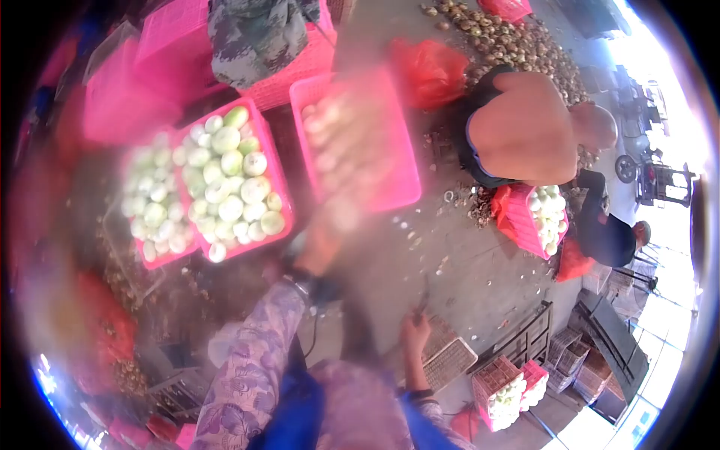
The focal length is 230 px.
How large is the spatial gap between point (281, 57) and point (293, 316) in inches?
25.34

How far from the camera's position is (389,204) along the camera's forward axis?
108.0 cm

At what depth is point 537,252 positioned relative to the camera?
1157 mm

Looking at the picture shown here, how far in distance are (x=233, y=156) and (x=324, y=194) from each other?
1.400 ft

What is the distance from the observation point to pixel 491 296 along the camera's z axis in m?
1.399

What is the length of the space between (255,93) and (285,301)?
0.767 metres

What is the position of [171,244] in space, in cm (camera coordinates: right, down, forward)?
(-69.5, 5.7, 66.1)

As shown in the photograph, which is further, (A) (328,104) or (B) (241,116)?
(A) (328,104)

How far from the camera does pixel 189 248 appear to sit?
0.712 metres

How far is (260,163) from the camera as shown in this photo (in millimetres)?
679

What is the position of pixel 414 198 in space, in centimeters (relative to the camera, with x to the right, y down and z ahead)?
(29.1, -15.9, 113.2)

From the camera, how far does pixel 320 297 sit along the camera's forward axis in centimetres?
119.7

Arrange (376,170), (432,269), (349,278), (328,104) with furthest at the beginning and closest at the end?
1. (432,269)
2. (349,278)
3. (376,170)
4. (328,104)

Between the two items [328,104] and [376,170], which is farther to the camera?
[376,170]

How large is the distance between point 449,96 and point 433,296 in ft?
3.851

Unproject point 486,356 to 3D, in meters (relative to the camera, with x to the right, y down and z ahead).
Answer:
(1.048, 1.023, 1.433)

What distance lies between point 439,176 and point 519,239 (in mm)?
743

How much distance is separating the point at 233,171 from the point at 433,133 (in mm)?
937

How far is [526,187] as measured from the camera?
1.034 m

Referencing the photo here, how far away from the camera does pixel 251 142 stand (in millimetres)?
678

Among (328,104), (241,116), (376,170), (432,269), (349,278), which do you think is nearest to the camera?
(241,116)

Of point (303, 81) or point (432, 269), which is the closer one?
point (303, 81)

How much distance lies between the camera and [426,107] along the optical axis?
38.10 inches
